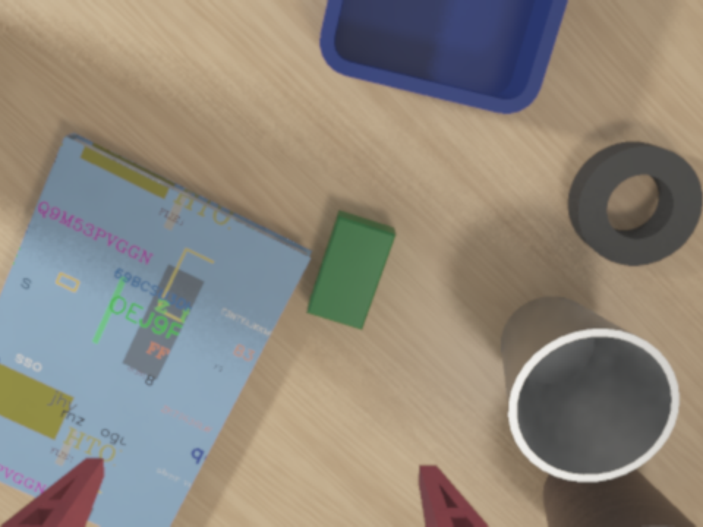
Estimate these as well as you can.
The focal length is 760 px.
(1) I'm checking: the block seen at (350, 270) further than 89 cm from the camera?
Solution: No
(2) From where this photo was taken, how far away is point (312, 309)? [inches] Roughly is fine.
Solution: 16 in
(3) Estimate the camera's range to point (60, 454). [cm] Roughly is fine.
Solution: 42 cm
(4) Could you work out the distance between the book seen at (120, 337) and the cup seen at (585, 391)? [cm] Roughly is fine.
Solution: 25 cm
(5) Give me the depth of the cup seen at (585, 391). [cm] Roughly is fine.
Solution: 41 cm
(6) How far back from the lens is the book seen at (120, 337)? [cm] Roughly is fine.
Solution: 40 cm
